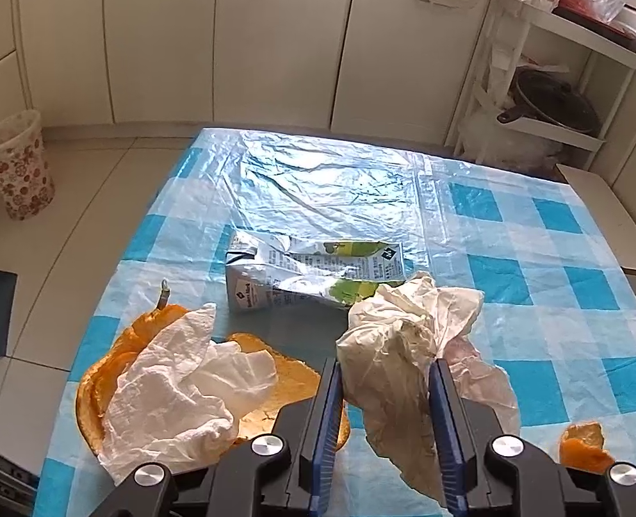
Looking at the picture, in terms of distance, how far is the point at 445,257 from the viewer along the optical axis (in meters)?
0.343

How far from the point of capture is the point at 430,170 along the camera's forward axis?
0.439m

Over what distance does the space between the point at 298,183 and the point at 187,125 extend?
0.959 meters

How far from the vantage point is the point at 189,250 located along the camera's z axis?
320mm

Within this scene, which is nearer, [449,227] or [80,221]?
[449,227]

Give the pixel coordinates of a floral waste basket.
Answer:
(18, 161)

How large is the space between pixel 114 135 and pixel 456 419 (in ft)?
4.684

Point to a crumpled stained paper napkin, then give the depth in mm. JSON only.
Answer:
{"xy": [397, 361], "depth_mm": 111}

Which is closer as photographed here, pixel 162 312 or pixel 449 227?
pixel 162 312

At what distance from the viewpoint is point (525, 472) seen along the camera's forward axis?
0.061 metres

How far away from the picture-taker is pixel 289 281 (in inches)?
10.07

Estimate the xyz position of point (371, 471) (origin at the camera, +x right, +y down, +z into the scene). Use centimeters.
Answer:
(2.8, 12.6, 20.9)

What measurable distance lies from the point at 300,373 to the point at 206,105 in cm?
110.5

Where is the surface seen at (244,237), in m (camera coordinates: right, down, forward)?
(-0.051, -0.014, 0.270)

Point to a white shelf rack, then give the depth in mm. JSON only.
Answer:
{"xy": [550, 85], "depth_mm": 889}

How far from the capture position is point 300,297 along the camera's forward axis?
25.5cm

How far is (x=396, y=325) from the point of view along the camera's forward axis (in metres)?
0.116

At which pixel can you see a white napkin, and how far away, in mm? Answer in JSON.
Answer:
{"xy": [186, 392], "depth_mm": 177}

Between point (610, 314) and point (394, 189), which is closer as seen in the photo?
point (610, 314)

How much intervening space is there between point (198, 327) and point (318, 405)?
115mm

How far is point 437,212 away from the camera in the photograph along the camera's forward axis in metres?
0.387
